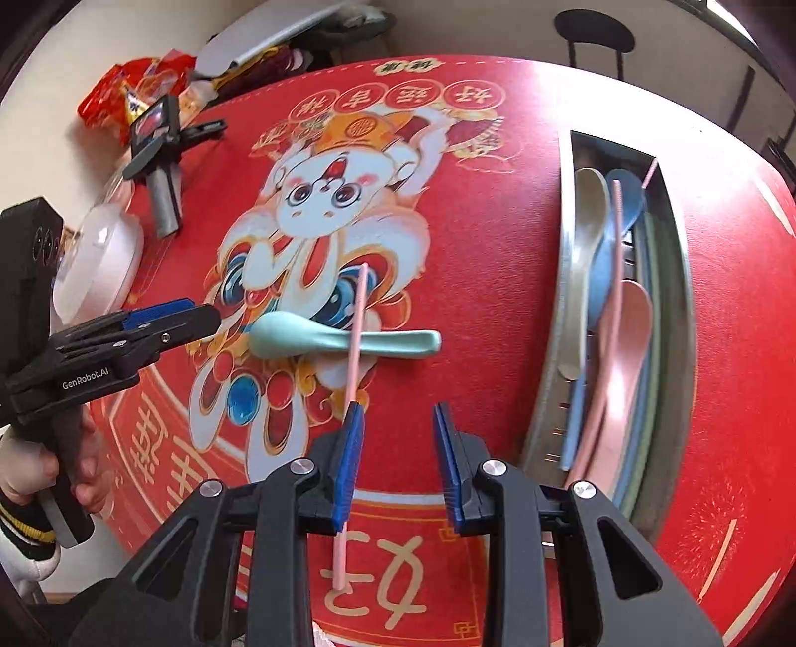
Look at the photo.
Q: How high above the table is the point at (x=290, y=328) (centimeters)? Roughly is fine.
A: 2 centimeters
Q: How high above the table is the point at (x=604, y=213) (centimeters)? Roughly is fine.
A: 3 centimeters
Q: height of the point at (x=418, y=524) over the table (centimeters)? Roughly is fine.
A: 0 centimeters
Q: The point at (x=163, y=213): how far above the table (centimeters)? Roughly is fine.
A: 4 centimeters
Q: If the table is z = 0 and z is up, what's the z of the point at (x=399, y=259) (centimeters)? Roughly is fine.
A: 0 centimeters
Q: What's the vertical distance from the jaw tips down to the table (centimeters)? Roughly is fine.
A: 5 centimeters
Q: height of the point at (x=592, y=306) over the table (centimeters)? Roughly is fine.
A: 2 centimeters
